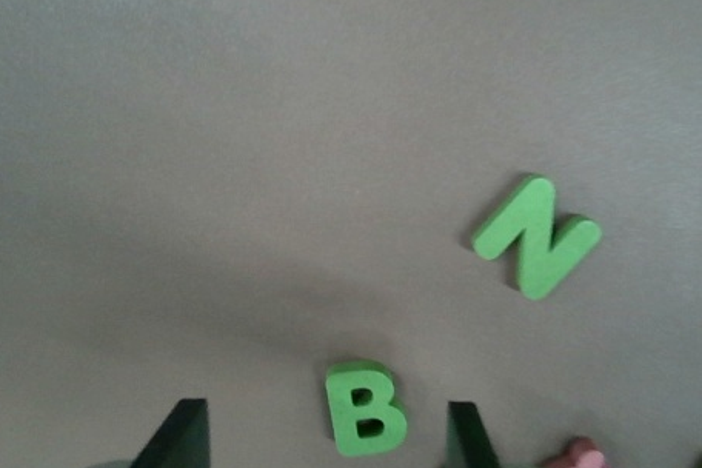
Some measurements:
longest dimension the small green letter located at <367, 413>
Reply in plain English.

I'd guess 3.3cm.

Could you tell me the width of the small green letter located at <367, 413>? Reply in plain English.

About 2.3cm.

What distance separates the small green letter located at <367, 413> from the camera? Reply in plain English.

Roughly 20.1cm from the viewpoint.

